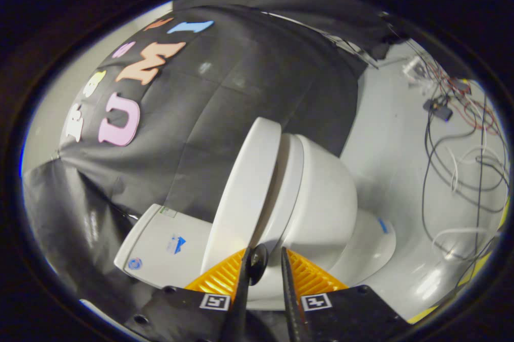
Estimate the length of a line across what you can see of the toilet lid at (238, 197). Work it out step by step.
Actual size ≈ 4.0 cm
Edges: (223, 192), (263, 206)
Size in pixels = √((263 − 223)² + (206 − 192)²) = 42 px
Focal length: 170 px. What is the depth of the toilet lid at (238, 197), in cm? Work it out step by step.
Distance from the camera = focal length × actual size ÷ size in pixels = 170 × 4.0 ÷ 42 = 16.2 cm
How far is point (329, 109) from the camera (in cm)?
64.1
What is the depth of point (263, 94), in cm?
57.7
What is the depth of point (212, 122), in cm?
59.5
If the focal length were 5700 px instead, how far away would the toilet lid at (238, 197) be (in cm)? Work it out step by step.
Distance from the camera = focal length × actual size ÷ size in pixels = 5700 × 4.0 ÷ 42 = 542.9 cm
